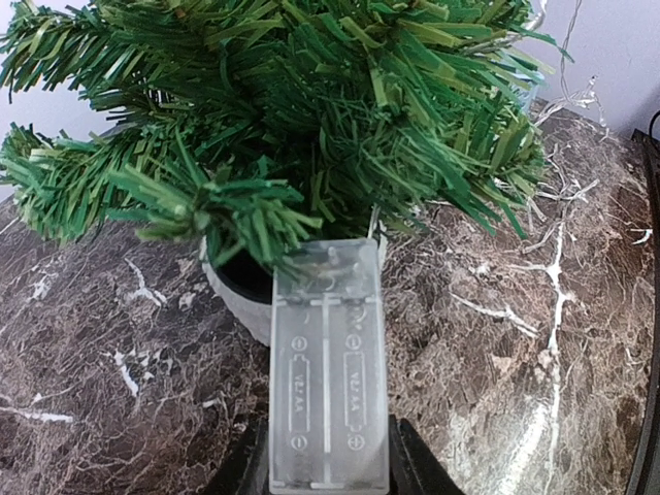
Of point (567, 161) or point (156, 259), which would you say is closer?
point (156, 259)

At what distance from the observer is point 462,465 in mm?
161

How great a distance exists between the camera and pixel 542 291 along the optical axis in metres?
0.237

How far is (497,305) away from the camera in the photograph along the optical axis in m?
0.231

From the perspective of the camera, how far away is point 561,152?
0.374 meters

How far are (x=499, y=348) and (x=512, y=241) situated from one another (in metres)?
0.106

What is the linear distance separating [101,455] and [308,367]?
0.589 feet

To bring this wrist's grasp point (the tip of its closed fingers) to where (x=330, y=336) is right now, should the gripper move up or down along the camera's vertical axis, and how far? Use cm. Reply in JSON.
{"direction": "up", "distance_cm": 3.0}

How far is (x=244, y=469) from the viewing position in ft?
0.220

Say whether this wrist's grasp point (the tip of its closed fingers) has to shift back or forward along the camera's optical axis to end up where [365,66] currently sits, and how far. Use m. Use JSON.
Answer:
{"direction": "back", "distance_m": 0.027}

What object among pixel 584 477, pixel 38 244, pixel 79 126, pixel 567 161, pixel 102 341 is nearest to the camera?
pixel 584 477

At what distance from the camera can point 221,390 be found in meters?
0.199

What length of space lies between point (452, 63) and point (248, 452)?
0.318 feet

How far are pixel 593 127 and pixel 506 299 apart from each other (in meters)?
0.438

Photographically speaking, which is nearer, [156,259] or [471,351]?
[471,351]

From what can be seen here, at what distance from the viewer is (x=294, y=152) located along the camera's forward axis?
10.4 cm

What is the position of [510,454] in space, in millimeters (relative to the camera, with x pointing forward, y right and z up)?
(161, 110, -119)

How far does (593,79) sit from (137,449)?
80.3 cm

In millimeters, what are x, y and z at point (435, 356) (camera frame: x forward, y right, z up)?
(209, 73, -68)

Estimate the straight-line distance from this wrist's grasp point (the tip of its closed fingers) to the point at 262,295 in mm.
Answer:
87

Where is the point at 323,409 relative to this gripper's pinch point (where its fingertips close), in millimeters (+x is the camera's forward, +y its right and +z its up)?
(-8, -2, 13)

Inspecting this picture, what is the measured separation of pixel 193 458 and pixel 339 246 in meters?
0.157

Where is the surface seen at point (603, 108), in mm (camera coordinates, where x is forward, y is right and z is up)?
(480, 531, 263)

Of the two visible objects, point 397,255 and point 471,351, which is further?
point 397,255

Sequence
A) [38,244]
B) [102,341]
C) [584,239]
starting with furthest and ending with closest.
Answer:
[38,244] → [584,239] → [102,341]

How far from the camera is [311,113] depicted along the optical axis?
3.42 inches

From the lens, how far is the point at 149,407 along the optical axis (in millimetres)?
189
